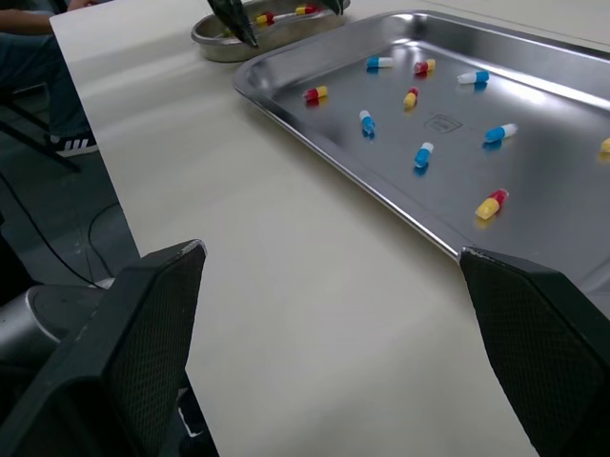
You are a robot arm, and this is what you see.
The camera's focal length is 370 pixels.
- distance from the surface at [238, 241] to the surface at [70, 314]: 0.230 m
- depth at the surface at [479, 205]: 0.199 m
- nearer to lens (the surface at [37, 327] / the surface at [210, 39]): the surface at [37, 327]
